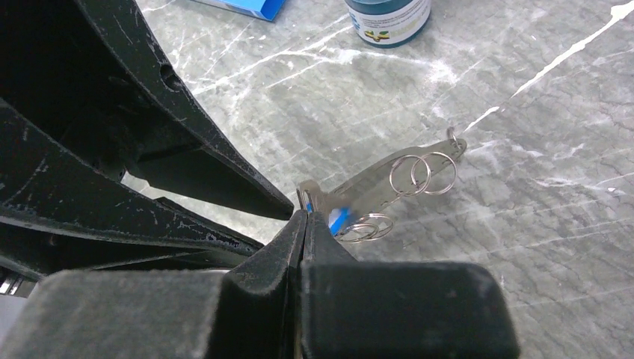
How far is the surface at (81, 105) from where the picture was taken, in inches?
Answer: 4.1in.
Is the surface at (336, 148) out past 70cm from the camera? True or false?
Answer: False.
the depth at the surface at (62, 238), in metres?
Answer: 0.103m.
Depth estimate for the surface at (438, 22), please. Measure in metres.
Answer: 0.258m.
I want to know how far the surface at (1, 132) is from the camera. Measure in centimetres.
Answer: 6.4cm.
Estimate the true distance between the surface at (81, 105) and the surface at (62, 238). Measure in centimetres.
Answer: 4.3cm.
